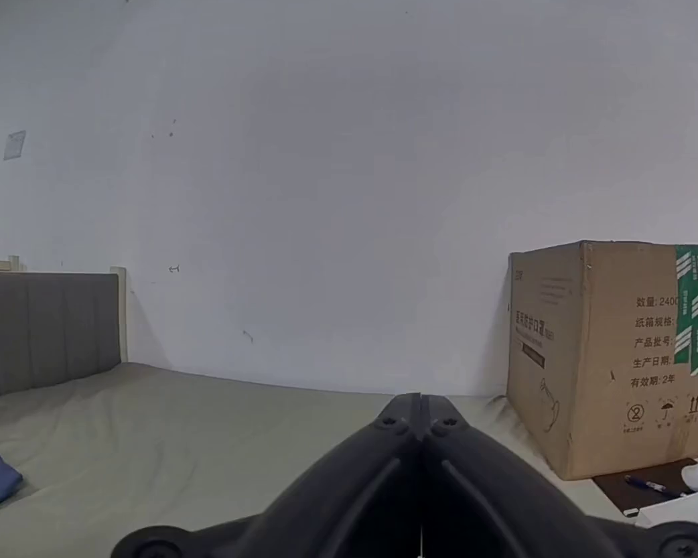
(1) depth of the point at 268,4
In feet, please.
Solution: 4.5 feet.
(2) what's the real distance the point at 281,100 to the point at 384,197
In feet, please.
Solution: 1.8 feet.
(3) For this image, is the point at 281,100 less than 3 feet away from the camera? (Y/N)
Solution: N.
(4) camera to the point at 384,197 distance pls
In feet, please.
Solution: 4.2 feet.
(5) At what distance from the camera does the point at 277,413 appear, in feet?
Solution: 3.5 feet.
